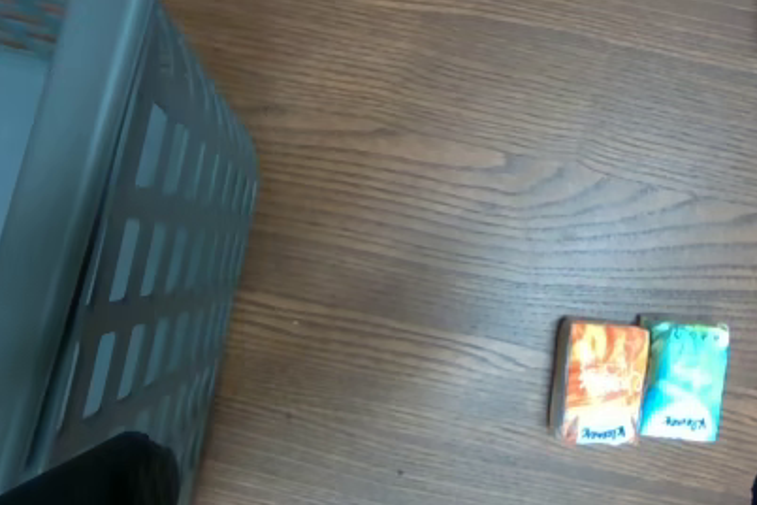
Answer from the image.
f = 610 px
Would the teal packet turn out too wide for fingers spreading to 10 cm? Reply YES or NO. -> NO
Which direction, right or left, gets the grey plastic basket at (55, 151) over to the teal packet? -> Right
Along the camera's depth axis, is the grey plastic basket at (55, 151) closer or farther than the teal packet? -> Closer
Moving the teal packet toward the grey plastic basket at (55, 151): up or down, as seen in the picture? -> Up
